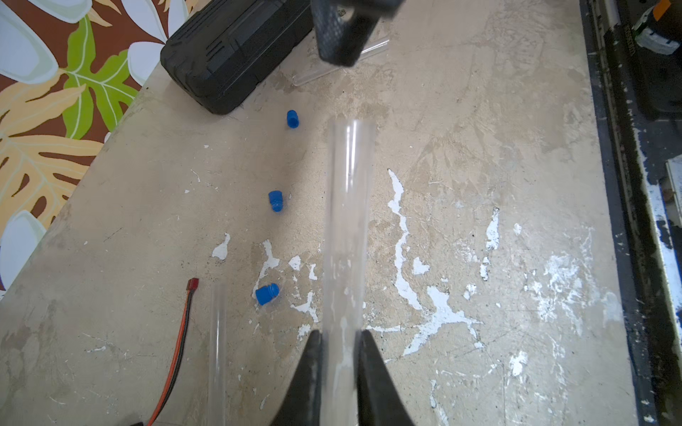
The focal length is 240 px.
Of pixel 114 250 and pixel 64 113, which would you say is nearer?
pixel 114 250

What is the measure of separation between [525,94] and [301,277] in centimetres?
31.8

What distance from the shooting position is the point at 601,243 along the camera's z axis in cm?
20.6

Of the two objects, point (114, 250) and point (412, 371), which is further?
point (114, 250)

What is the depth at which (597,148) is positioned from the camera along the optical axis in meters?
0.236

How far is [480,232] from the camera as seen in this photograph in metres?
0.230

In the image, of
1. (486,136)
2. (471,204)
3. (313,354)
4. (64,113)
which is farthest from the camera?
(64,113)

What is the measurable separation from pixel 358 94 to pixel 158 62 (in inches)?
17.77

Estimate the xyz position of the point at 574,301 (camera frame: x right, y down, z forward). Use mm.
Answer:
(191, 70, 195)

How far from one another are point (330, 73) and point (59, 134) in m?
0.444

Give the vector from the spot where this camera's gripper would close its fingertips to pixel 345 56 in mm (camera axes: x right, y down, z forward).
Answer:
(2, -111, 5)

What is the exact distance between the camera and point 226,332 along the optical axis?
0.248 metres

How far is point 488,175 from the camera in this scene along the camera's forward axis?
0.817 ft

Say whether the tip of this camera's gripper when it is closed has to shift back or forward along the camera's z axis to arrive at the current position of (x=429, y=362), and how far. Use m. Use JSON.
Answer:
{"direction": "forward", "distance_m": 0.106}

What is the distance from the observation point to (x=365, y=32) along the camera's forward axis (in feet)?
0.322

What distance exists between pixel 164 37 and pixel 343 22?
2.060 ft

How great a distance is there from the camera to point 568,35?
11.47 inches

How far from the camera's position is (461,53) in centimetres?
31.8

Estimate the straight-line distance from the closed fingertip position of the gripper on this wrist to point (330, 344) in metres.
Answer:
0.015

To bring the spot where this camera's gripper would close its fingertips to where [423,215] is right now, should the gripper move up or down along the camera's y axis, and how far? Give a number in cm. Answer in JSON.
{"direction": "up", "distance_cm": 4.5}

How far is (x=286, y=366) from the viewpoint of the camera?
0.224 m

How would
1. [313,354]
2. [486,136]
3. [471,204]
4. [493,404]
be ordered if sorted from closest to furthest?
[313,354] → [493,404] → [471,204] → [486,136]

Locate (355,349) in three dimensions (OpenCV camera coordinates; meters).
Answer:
(0.005, 0.044, 0.080)

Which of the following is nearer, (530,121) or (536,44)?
(530,121)

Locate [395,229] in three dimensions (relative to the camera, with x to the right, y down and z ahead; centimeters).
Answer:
(5.8, 1.9, 25.0)

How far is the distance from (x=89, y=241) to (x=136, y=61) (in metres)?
0.343

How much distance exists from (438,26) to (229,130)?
337 millimetres
